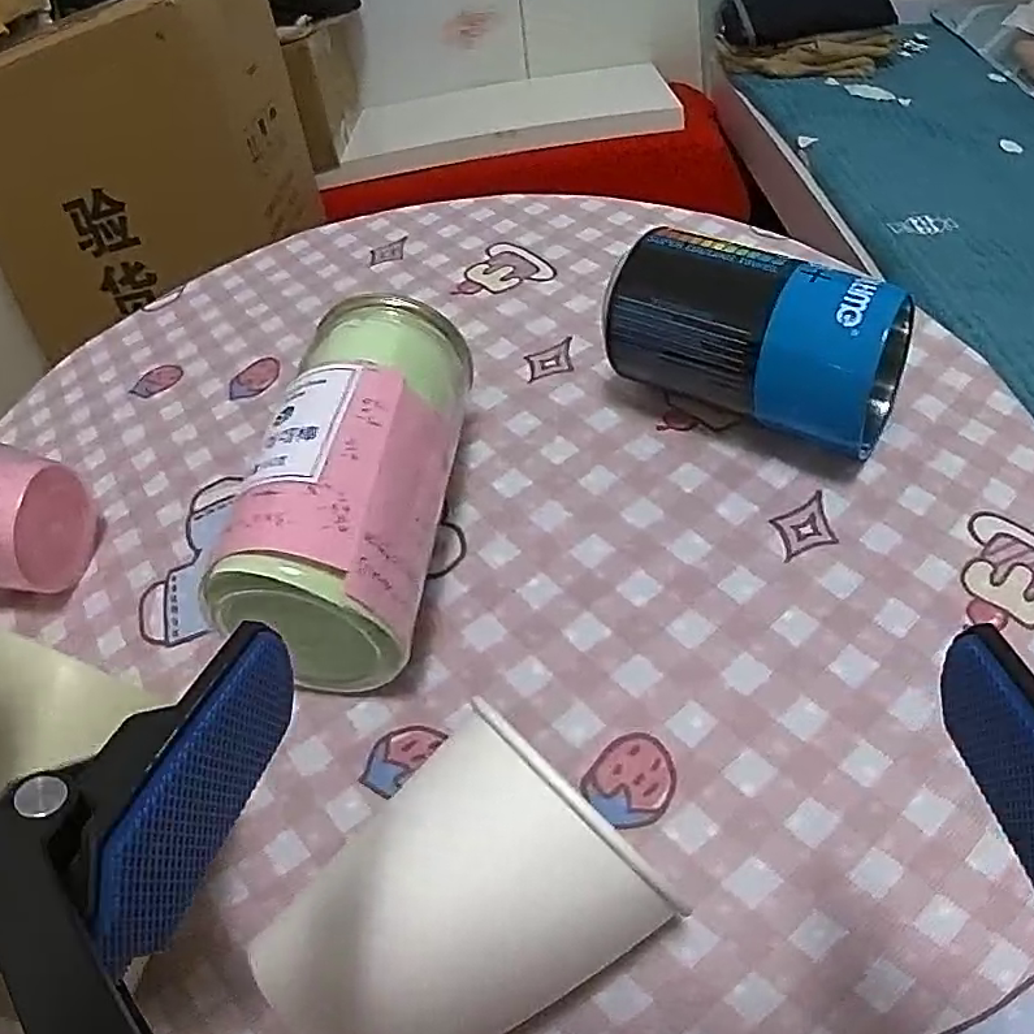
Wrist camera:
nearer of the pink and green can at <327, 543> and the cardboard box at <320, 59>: the pink and green can
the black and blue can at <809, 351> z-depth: 11 inches
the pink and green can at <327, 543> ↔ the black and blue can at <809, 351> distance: 7 inches
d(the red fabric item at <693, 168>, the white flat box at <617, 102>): 8 inches
